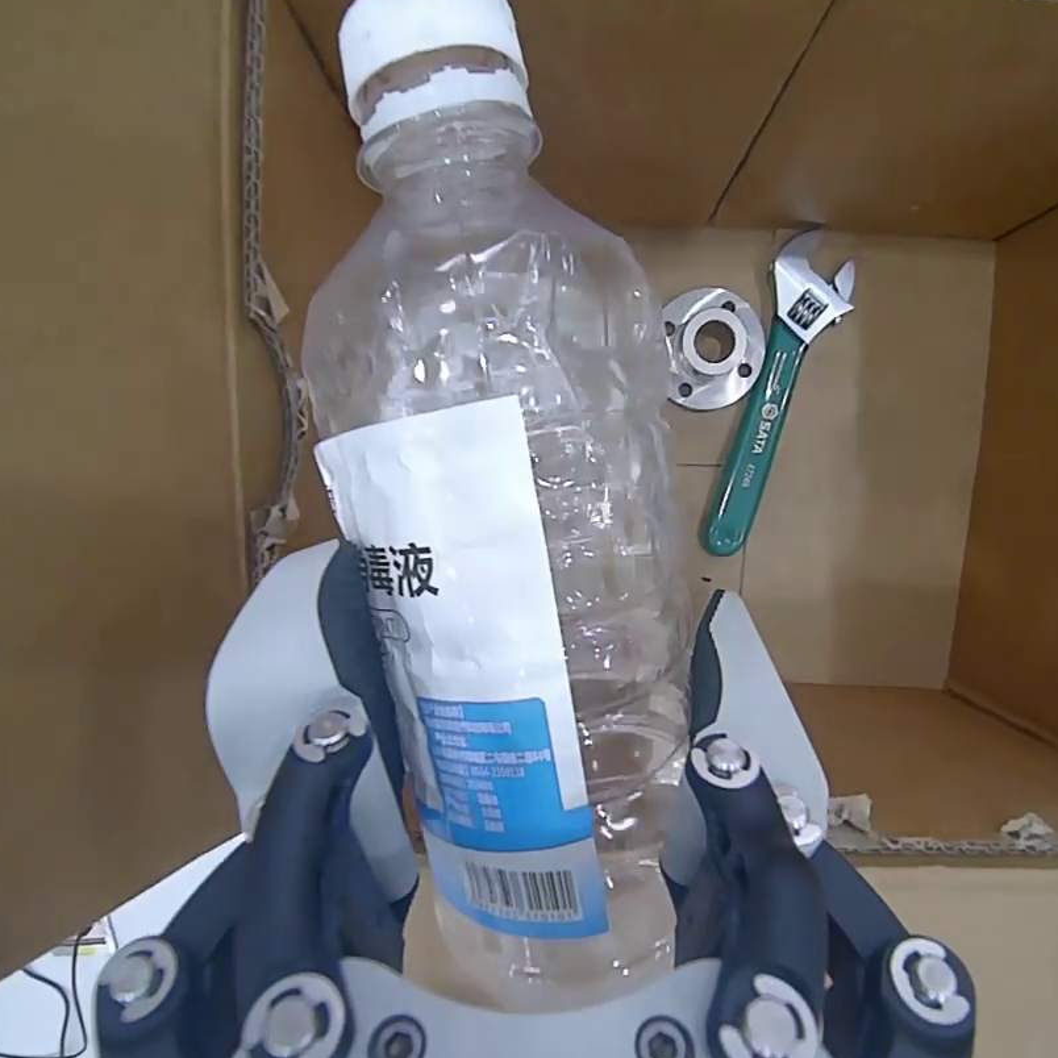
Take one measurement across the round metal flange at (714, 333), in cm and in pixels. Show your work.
Physical size ≈ 5.4 cm
Opposite edges: (711, 287), (719, 408)
Apparent size = √((719 - 711)² + (408 - 287)²) = 121 px
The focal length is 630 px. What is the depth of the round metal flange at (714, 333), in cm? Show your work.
Depth = focal length · physical size / apparent size = 630 · 5.4 / 121 = 28.1 cm
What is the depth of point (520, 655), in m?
0.098
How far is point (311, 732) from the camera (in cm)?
8.9
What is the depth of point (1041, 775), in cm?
22.0
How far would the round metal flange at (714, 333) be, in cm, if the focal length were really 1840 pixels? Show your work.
Depth = focal length · physical size / apparent size = 1840 · 5.4 / 121 = 82.1 cm
